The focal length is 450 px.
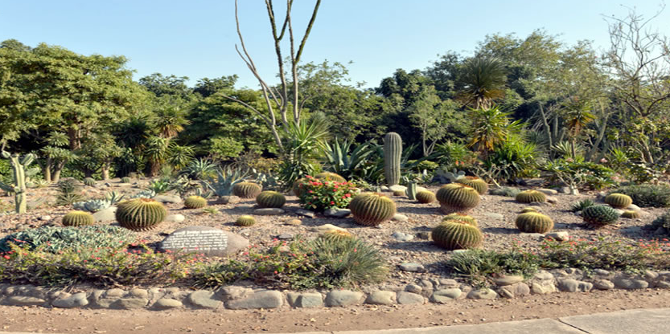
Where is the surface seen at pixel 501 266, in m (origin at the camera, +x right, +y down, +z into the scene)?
(2.05, 1.22, 5.55)

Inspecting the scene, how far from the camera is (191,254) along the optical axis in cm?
542

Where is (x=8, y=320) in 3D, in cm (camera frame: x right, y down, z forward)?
(-319, 151, 447)

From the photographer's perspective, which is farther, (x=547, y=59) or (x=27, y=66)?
(x=547, y=59)

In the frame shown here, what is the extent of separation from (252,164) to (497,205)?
9079mm

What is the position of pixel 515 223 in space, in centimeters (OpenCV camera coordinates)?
(311, 97, 777)

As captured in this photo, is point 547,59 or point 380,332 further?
point 547,59

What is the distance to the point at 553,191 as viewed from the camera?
457 inches

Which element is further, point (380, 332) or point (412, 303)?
point (412, 303)

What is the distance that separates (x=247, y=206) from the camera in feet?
31.2

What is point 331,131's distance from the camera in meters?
25.4

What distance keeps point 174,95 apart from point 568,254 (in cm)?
2946

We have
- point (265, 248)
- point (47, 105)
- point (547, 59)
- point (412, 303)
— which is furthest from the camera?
point (547, 59)

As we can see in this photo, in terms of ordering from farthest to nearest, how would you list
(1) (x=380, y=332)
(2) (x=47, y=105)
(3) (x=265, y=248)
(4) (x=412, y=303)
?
(2) (x=47, y=105) → (3) (x=265, y=248) → (4) (x=412, y=303) → (1) (x=380, y=332)

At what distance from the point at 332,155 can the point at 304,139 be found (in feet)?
5.14

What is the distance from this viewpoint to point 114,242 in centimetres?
604

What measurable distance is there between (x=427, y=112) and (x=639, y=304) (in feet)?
66.0

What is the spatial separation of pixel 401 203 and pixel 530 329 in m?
5.92

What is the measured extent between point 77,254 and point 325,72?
22.1 meters

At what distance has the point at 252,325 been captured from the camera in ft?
14.3

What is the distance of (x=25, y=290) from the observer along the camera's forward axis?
4923 millimetres

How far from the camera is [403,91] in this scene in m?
29.4

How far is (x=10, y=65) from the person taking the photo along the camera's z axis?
18.9m
